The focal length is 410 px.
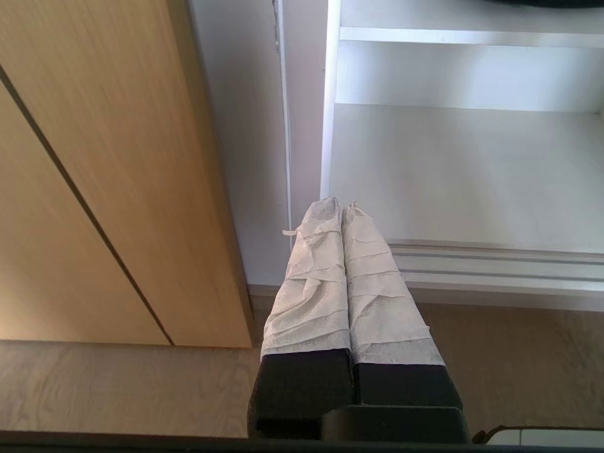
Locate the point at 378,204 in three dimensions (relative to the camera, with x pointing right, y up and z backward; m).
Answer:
(0.170, 0.049, -0.914)

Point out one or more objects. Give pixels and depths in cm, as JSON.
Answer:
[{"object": "white wall strip", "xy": [247, 125], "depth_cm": 49.6}]

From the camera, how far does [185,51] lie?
0.323 metres

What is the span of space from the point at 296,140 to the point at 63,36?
11.47 inches

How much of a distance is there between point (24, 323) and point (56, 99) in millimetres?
502

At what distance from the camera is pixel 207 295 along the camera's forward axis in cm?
60.6

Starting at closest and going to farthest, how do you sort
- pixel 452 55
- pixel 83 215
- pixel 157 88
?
pixel 157 88, pixel 83 215, pixel 452 55

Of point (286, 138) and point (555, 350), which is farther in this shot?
point (555, 350)

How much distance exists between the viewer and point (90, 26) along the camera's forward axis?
11.51 inches

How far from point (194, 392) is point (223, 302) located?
226 mm

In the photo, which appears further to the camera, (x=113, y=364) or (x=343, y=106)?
(x=343, y=106)

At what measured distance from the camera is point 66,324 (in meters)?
0.678

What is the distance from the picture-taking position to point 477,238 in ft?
2.869

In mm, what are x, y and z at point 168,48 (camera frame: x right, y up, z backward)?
(-100, 135, -306)

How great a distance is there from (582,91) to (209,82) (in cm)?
103.1

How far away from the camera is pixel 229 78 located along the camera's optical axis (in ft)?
1.459

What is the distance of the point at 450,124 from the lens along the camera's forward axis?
1.056m

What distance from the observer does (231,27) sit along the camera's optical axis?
0.400 meters
